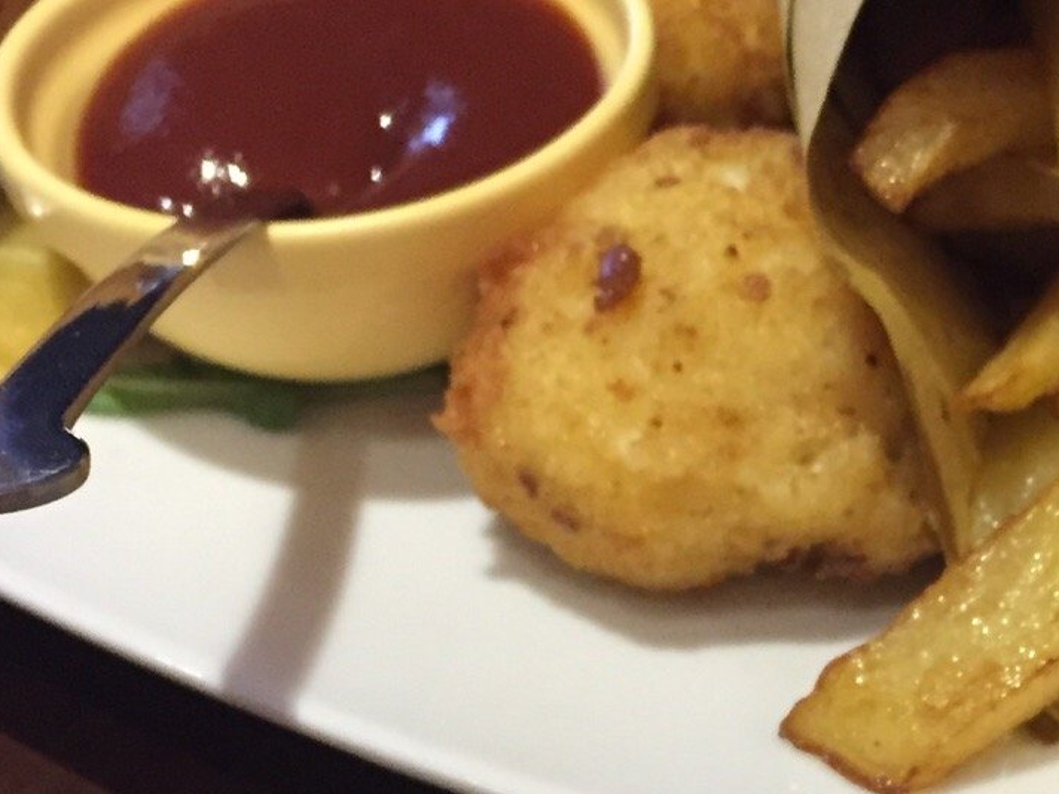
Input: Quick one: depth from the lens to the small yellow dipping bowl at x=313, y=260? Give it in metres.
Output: Looks like 0.327 m.
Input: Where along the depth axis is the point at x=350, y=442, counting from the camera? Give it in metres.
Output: 0.343 m.
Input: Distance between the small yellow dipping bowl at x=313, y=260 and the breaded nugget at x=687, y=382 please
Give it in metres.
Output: ~0.046 m
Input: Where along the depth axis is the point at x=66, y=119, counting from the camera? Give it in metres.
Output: Maybe 0.353 m.
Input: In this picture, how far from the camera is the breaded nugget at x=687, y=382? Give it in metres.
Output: Roughly 0.313 m from the viewpoint.
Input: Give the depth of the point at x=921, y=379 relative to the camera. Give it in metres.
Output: Close to 0.308 m.
